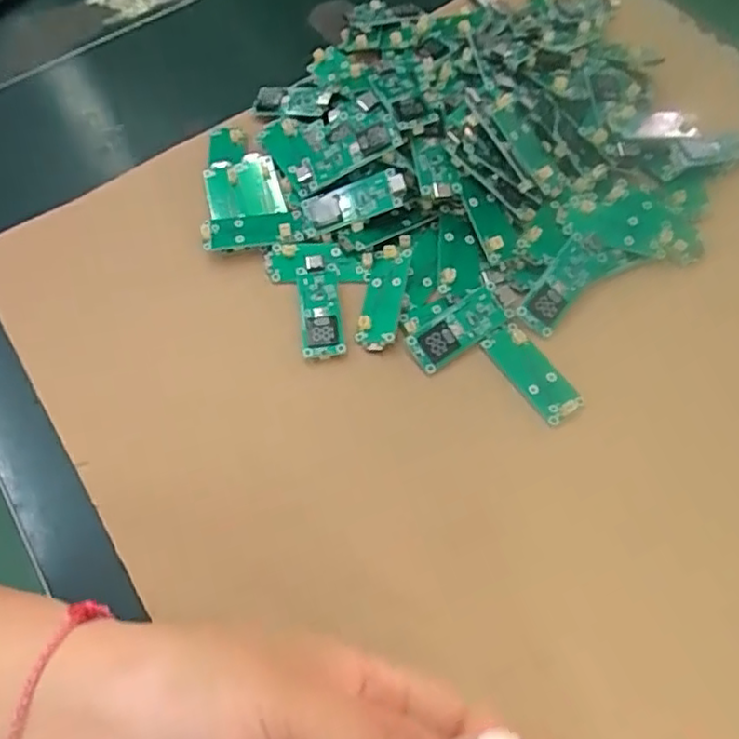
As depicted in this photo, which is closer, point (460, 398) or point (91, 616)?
point (91, 616)

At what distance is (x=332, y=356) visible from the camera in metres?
0.29

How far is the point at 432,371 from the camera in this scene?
0.28 metres

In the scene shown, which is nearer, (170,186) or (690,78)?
(170,186)

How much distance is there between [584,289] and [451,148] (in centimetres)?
8.7

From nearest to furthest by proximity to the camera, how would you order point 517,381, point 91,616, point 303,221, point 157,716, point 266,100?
point 157,716, point 91,616, point 517,381, point 303,221, point 266,100

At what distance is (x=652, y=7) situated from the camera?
0.39 metres

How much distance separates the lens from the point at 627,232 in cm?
30.0

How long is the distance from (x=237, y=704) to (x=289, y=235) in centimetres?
20.6

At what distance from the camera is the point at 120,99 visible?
0.40m

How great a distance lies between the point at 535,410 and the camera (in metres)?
0.28

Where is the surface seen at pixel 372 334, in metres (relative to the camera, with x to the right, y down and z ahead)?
(0.001, -0.015, 0.289)

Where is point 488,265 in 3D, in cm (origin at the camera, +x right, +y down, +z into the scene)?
(5.4, -4.7, 29.7)

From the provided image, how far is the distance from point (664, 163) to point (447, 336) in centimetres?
14.5

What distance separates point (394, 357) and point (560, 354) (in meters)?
0.07

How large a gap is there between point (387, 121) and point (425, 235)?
0.178ft

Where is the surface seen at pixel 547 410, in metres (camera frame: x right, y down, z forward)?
(0.075, 0.017, 0.274)

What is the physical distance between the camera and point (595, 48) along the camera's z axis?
355 millimetres

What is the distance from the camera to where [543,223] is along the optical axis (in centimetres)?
30.2

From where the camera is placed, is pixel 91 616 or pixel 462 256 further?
pixel 462 256

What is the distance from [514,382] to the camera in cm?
28.1

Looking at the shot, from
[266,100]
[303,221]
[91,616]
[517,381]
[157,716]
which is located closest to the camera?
[157,716]

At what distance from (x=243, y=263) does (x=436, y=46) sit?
156 millimetres
